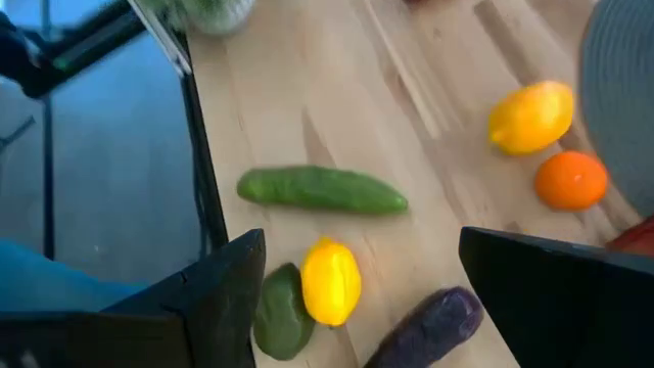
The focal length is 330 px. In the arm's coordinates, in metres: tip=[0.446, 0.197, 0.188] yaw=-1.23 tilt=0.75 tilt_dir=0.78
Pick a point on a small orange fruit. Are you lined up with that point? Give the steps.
Small orange fruit: at (570, 175)
Going straight down, the gripper lands at: (428, 270)
Gap right in the image ≈ 0.107 m
Gap up in the image ≈ 0.062 m
Image right, in the arm's axes = (cos(yaw), sin(yaw)) = (cos(-1.23), sin(-1.23)) = (0.334, -0.942)
Image up, in the arm's axes = (-sin(yaw), cos(yaw)) = (0.942, 0.334)
Move = gap right × image right + gap up × image up = 0.107 × (0.334, -0.942) + 0.062 × (0.942, 0.334) = (0.094, -0.080) m
Goal = tip + move = (0.446, 0.197) + (0.094, -0.080) = (0.540, 0.117) m
Length of the move = √(0.094² + (-0.080)²) = 0.123 m
Lined up (within 0.02 m)? 0.123 ≥ 0.02, so no
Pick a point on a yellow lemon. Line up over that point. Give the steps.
Yellow lemon: at (529, 121)
Going straight down, the gripper lands at: (428, 270)
Gap right in the image ≈ 0.084 m
Gap up in the image ≈ 0.101 m
Image right, in the arm's axes = (cos(yaw), sin(yaw)) = (cos(-1.23), sin(-1.23)) = (0.334, -0.942)
Image up, in the arm's axes = (-sin(yaw), cos(yaw)) = (0.942, 0.334)
Move = gap right × image right + gap up × image up = 0.084 × (0.334, -0.942) + 0.101 × (0.942, 0.334) = (0.123, -0.045) m
Goal = tip + move = (0.446, 0.197) + (0.123, -0.045) = (0.569, 0.152) m
Length of the move = √(0.123² + (-0.045)²) = 0.131 m
Already lined up (within 0.02 m)? 0.131 ≥ 0.02, so no
